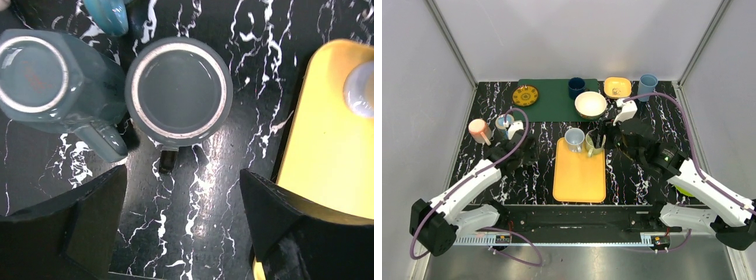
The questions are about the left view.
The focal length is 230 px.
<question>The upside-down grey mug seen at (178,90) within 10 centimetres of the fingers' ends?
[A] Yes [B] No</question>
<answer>[A]</answer>
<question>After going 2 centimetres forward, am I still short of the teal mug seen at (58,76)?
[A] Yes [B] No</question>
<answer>[A]</answer>
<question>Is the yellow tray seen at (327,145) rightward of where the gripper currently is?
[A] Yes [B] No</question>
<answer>[A]</answer>
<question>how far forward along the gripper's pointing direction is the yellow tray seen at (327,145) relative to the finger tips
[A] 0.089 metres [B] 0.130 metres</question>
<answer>[A]</answer>
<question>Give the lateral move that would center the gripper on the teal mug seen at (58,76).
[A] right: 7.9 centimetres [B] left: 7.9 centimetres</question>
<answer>[B]</answer>
